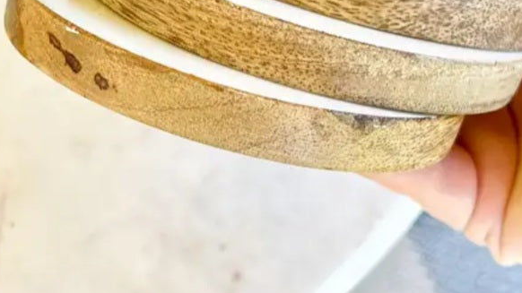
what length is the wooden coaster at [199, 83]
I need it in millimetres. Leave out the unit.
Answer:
115
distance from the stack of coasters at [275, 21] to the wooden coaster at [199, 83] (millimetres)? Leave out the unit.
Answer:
25
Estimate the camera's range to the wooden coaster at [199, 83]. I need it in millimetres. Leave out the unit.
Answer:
334
